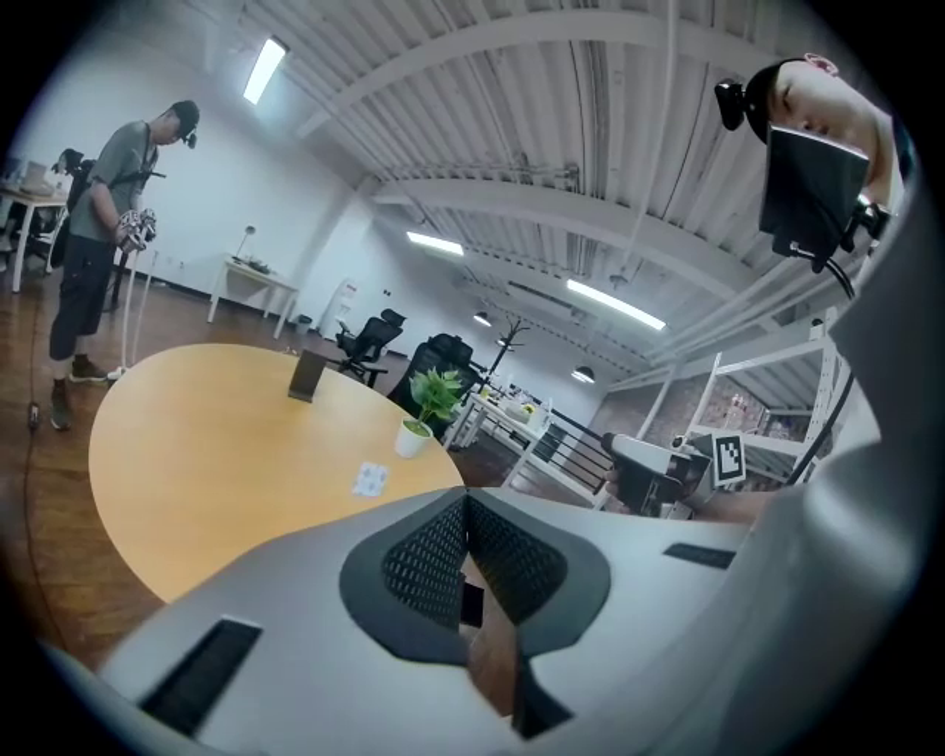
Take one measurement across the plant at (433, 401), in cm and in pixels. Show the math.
Actual size ~ 12.7 cm
Edges: (416, 401), (457, 403)
Size in the image = sqrt((457 - 416)**2 + (403 - 401)**2) = 41 px
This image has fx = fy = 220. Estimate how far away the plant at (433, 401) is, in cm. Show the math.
Distance = focal length * actual size / size in the image = 220 * 12.7 / 41 = 68.1 cm
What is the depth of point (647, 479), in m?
0.211
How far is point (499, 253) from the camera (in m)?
3.909
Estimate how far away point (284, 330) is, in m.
2.933
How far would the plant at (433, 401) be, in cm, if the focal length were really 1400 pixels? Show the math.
Distance = focal length * actual size / size in the image = 1400 * 12.7 / 41 = 433.7 cm
